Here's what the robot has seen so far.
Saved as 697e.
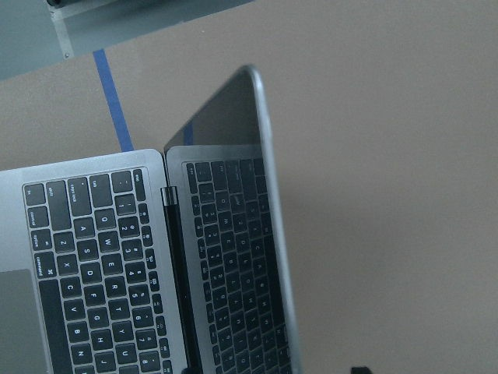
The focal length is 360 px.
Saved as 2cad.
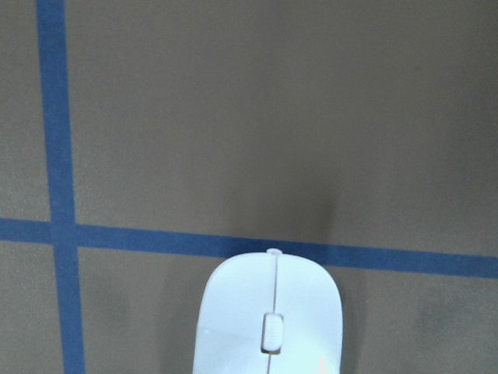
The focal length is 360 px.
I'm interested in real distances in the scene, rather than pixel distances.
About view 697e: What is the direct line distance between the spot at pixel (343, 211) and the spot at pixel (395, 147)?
around 6.9 centimetres
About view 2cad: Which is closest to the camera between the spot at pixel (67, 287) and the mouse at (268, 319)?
the mouse at (268, 319)
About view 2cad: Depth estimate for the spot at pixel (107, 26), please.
around 12.9 centimetres
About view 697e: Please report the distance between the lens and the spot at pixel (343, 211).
around 30.7 centimetres
